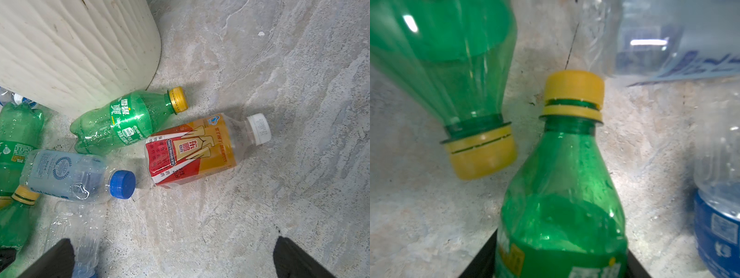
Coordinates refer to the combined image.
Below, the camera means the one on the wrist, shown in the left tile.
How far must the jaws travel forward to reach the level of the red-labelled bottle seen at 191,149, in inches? About 4.6in.
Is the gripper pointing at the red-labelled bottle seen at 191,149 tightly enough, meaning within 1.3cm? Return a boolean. false
